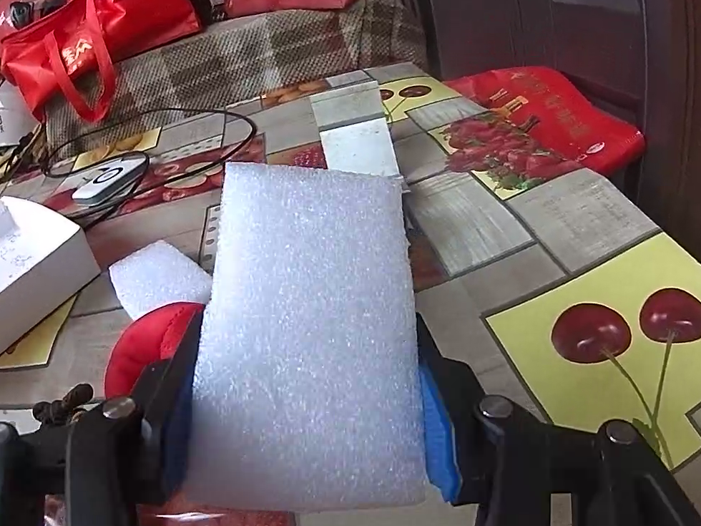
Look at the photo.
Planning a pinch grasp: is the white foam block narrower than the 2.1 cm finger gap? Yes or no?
No.
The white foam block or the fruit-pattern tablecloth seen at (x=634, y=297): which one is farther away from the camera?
fruit-pattern tablecloth
